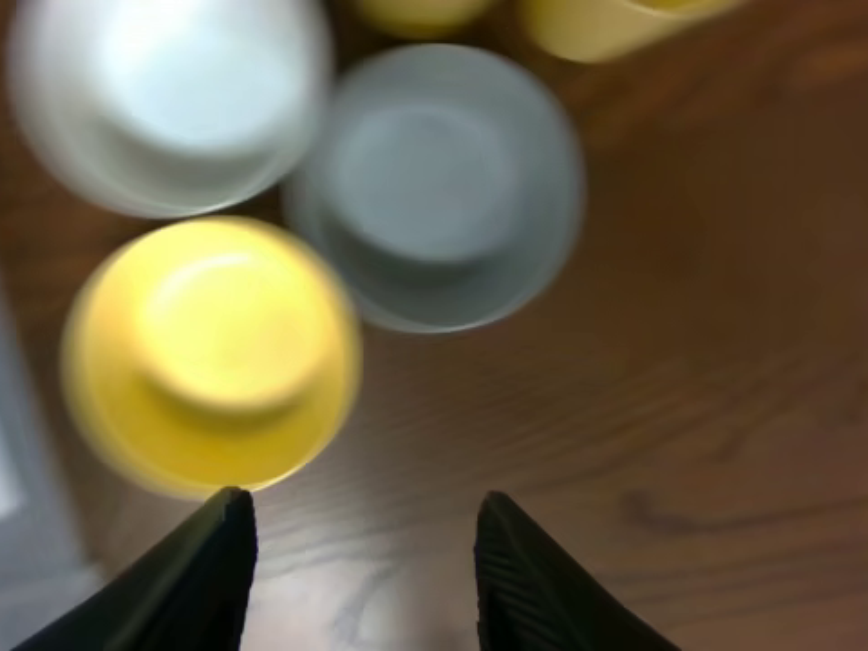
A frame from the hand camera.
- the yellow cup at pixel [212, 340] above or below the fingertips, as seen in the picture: above
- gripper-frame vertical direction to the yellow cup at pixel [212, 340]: down
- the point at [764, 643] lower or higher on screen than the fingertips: lower
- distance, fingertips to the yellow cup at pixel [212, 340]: 213 mm
